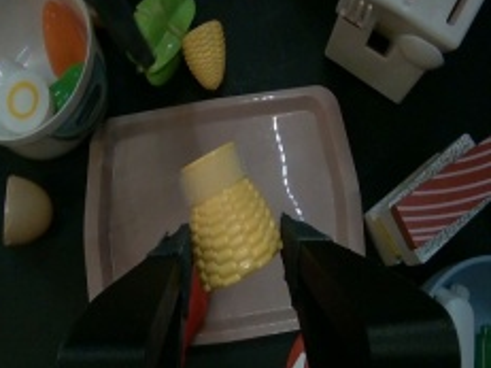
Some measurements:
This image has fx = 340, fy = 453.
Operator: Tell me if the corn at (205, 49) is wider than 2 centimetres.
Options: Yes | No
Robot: Yes
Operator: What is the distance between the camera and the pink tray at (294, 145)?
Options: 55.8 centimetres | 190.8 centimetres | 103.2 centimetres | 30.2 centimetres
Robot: 30.2 centimetres
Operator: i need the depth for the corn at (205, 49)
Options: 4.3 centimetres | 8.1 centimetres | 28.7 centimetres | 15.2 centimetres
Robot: 28.7 centimetres
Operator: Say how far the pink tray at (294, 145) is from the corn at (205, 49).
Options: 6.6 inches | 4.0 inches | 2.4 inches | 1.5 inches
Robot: 4.0 inches
